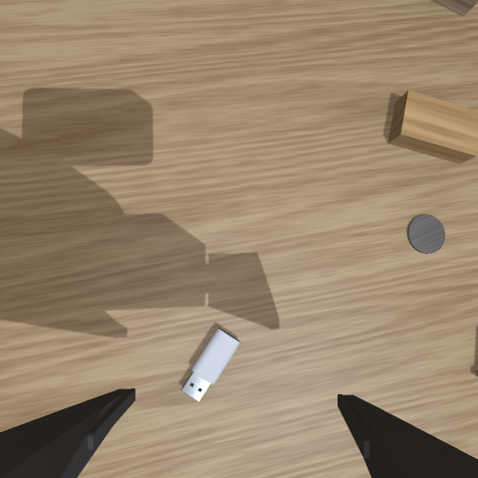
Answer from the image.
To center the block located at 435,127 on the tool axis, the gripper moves 0.121 metres right and 0.140 metres up.
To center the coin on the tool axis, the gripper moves 0.118 metres right and 0.073 metres up.
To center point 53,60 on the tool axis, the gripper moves 0.114 metres left and 0.176 metres up.
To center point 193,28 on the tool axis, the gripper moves 0.033 metres left and 0.204 metres up.
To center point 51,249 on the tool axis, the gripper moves 0.108 metres left and 0.062 metres up.
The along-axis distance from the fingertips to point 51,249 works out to 0.047 metres.
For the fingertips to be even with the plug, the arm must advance 0.047 metres.
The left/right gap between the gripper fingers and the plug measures 0.018 metres left.
